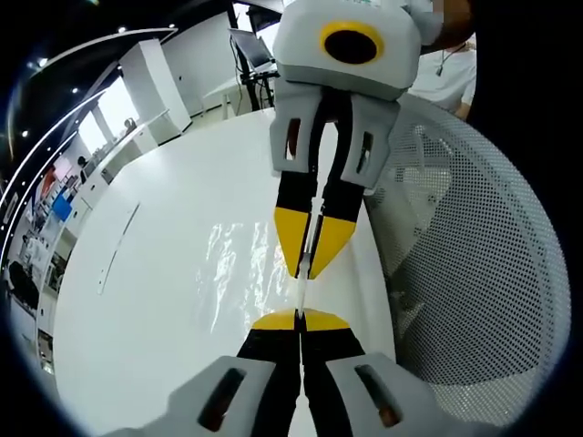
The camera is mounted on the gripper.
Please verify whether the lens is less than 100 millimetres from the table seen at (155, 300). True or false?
false

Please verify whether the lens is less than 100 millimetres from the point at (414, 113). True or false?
false

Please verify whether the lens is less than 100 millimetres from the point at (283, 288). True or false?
false

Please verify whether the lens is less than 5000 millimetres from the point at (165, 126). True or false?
true

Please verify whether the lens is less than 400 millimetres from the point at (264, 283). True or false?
true

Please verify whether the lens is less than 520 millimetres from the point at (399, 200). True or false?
true

